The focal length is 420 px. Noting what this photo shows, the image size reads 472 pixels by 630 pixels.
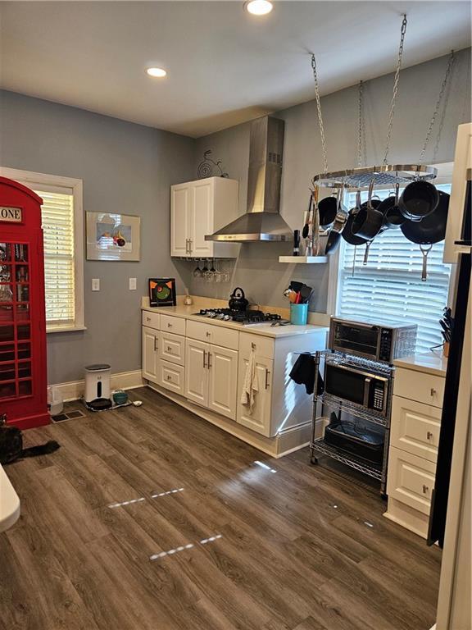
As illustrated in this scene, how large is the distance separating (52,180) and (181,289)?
1.80 meters

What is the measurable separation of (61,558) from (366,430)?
7.05 feet

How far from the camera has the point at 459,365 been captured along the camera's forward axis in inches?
55.3

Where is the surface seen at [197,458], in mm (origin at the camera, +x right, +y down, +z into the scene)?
(-291, 1074, 3129)

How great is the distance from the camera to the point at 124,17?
2.37 meters

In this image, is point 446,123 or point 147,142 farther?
point 147,142

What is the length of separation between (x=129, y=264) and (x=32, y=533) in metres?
2.86

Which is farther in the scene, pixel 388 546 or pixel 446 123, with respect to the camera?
pixel 446 123

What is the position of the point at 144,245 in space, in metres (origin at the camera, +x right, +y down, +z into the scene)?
(-1.01, -0.76, 4.62)

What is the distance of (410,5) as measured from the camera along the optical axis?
215 centimetres

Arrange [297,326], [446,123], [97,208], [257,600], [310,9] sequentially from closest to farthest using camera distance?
[257,600] < [310,9] < [446,123] < [297,326] < [97,208]

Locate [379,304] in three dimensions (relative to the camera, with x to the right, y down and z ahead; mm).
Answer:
(1090, -78, 3176)

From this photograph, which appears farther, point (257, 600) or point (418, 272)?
point (418, 272)

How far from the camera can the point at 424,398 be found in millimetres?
2314

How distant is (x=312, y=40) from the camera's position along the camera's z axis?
2.55 m

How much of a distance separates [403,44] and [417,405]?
2.17 meters

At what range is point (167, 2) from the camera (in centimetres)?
220

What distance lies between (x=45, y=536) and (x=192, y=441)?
4.49 feet

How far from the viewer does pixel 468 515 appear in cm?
132

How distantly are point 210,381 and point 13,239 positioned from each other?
1.98 metres

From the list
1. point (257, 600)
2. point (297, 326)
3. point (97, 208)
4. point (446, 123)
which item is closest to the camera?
point (257, 600)

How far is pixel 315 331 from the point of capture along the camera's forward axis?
3.38 m

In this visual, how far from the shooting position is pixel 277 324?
11.5 feet
